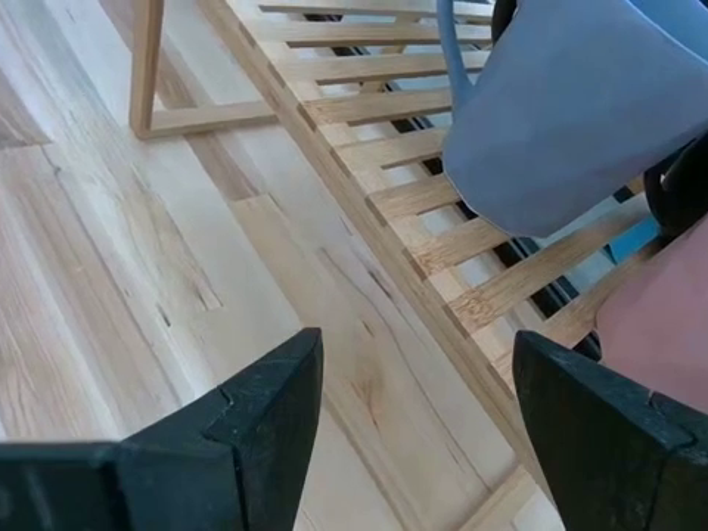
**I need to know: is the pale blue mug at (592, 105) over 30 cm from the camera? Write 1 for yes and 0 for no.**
0

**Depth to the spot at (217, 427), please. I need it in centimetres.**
Roughly 6.4 cm.

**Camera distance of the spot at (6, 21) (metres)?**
Roughly 0.408 m.

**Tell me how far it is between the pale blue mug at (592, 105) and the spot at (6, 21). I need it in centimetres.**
Roughly 46.4 cm.

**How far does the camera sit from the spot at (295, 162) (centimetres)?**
Roughly 44.9 cm.

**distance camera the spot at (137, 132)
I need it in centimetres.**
Roughly 38.8 cm.

